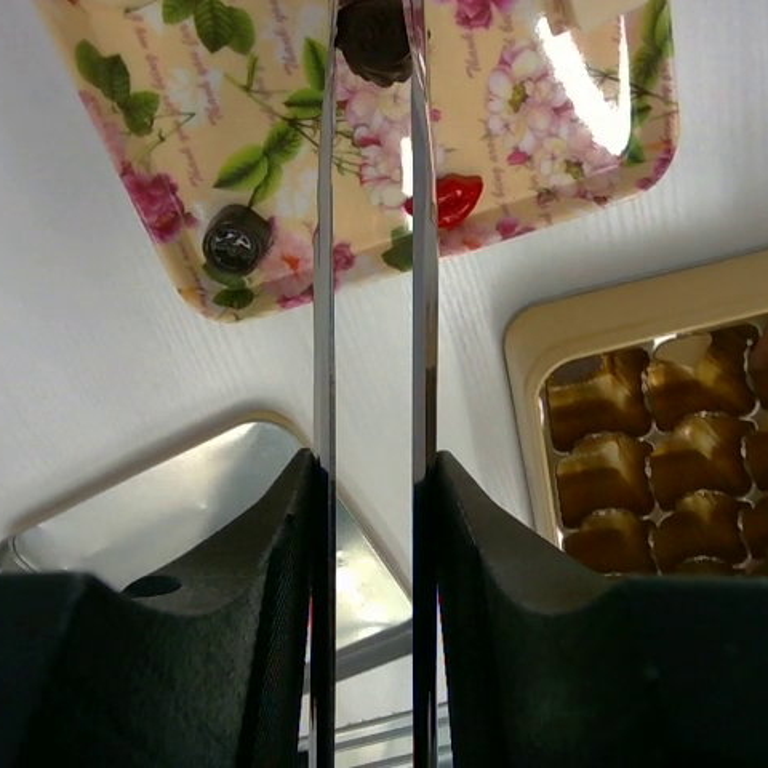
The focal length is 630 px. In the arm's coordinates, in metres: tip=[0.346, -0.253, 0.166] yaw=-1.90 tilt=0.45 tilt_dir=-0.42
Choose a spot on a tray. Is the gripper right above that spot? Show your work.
Tray: pixel (200, 92)
Going straight down, the gripper lands at: (363, 290)
Offset right in the image ≈ -0.062 m
Offset up in the image ≈ 0.081 m
Image right, in the arm's axes = (cos(yaw), sin(yaw)) = (cos(-1.90), sin(-1.90)) = (-0.323, -0.946)
Image up, in the arm's axes = (-sin(yaw), cos(yaw)) = (0.946, -0.323)
Move = offset right · image right + offset up · image up = -0.062 · (-0.323, -0.946) + 0.081 · (0.946, -0.323) = (0.097, 0.032) m
New position = tip + move = (0.346, -0.253) + (0.097, 0.032) = (0.443, -0.221) m
Length of the move = √(0.097² + 0.032²) = 0.102 m
Lined up (within 0.02 m)? 0.102 ≥ 0.02, so no
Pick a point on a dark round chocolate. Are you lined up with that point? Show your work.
Dark round chocolate: pixel (236, 240)
Going straight down, the gripper lands at: (363, 290)
Offset right in the image ≈ -0.052 m
Offset up in the image ≈ 0.026 m
Image right, in the arm's axes = (cos(yaw), sin(yaw)) = (cos(-1.90), sin(-1.90)) = (-0.323, -0.946)
Image up, in the arm's axes = (-sin(yaw), cos(yaw)) = (0.946, -0.323)
Move = offset right · image right + offset up · image up = -0.052 · (-0.323, -0.946) + 0.026 · (0.946, -0.323) = (0.041, 0.041) m
New position = tip + move = (0.346, -0.253) + (0.041, 0.041) = (0.387, -0.212) m
Length of the move = √(0.041² + 0.041²) = 0.058 m
Lined up (within 0.02 m)? 0.058 ≥ 0.02, so no
